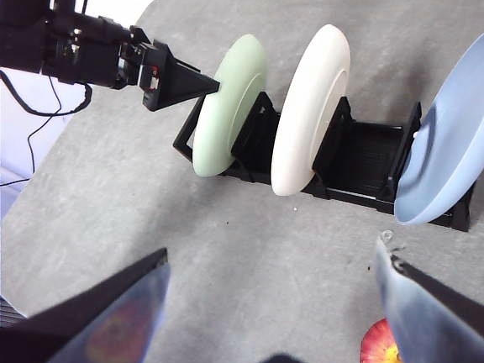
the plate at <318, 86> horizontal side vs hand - right
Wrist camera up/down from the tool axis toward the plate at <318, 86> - up
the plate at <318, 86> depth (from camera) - 35.5 cm
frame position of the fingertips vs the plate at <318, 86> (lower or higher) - lower
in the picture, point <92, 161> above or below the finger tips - above
